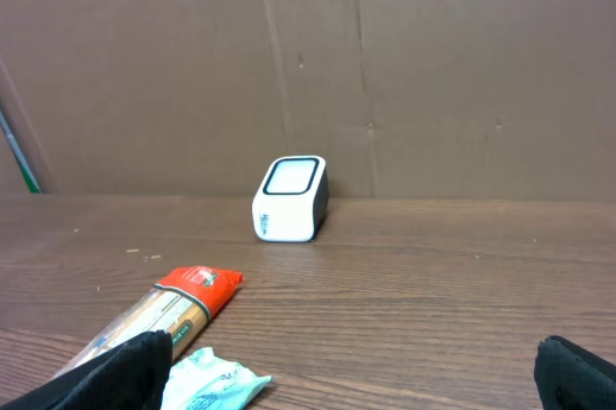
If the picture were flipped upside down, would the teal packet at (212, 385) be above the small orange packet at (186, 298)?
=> yes
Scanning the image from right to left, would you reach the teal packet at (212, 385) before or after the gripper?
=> after
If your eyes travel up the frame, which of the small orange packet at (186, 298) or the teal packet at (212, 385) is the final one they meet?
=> the small orange packet
